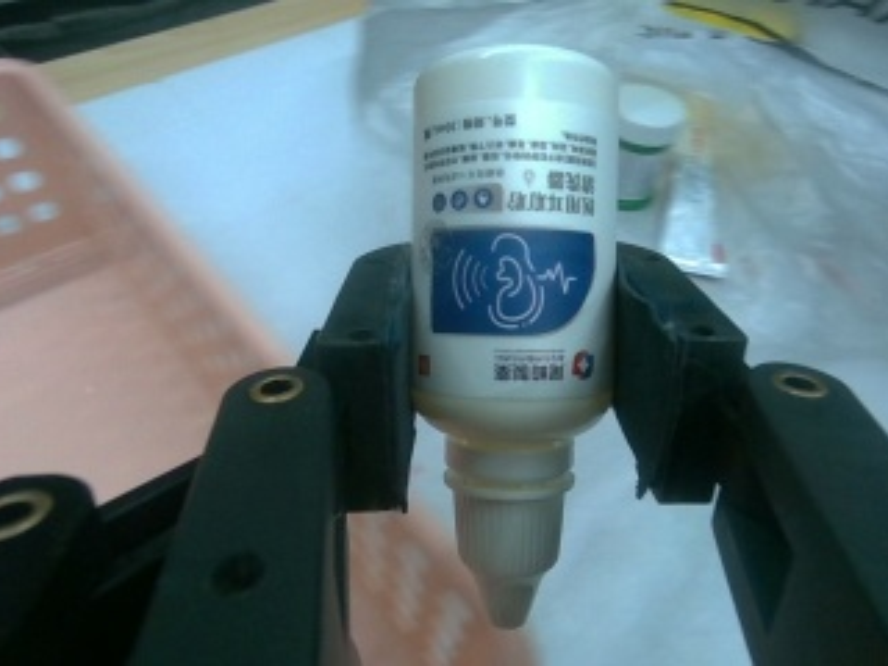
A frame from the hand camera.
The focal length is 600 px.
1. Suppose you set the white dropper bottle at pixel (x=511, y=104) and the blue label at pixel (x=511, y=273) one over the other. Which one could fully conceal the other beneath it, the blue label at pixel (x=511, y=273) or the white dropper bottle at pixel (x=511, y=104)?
the white dropper bottle
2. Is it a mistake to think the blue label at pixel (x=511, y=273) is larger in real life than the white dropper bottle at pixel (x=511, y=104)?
yes
